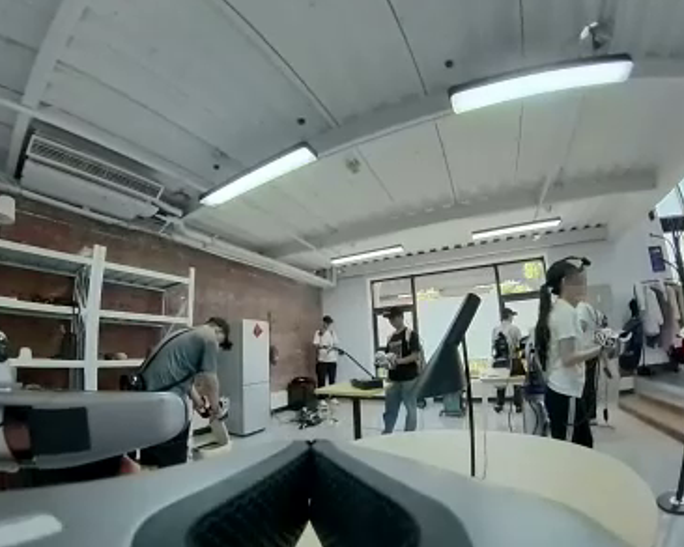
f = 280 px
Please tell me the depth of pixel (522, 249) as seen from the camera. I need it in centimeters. 396.6 cm
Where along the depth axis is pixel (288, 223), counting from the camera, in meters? 3.344 m
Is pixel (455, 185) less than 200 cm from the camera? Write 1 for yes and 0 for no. 0
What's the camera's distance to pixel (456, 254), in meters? 4.414 m
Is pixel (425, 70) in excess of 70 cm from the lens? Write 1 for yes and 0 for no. 1
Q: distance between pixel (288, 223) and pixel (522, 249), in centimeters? 340.7 cm
